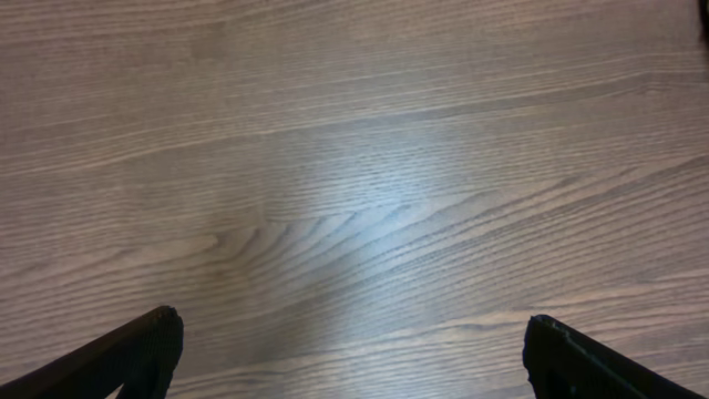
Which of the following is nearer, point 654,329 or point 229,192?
point 229,192

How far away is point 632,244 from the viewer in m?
0.378

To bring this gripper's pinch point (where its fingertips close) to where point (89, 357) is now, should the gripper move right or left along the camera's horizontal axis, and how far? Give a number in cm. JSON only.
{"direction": "left", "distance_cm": 4.8}

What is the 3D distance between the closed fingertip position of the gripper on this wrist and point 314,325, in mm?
256

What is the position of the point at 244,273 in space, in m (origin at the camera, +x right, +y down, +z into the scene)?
(-0.103, 0.067, 0.334)

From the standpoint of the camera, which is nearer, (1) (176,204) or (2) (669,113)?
(1) (176,204)

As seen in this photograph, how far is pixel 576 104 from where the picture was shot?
1.276ft

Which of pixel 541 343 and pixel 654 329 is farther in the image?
pixel 654 329

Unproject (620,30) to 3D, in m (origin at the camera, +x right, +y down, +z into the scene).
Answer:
(0.301, -0.193, 0.405)

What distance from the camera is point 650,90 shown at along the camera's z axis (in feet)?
1.314

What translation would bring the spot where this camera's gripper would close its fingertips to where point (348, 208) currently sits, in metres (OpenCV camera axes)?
(-0.006, -0.026, 0.255)

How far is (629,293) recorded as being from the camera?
372mm

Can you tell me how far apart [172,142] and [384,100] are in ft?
0.691

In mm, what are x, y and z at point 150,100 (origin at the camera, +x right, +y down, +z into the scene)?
(-197, -96, 342)

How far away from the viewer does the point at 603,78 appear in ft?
1.298

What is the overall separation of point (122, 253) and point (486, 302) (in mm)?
347

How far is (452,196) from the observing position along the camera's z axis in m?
0.363

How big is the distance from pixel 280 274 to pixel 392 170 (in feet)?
0.484

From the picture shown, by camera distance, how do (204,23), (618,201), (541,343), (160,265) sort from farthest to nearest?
1. (618,201)
2. (204,23)
3. (160,265)
4. (541,343)

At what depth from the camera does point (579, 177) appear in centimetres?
38.0

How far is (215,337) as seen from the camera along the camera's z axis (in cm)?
32.5

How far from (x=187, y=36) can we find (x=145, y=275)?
0.765ft

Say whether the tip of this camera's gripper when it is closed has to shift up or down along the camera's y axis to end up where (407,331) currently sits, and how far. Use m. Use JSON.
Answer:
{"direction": "down", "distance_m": 0.092}

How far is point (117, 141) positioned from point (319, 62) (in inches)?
8.13

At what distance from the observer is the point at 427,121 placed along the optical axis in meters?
0.368

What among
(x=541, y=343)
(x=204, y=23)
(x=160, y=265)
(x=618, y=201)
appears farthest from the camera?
(x=618, y=201)

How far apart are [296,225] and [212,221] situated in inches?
3.08
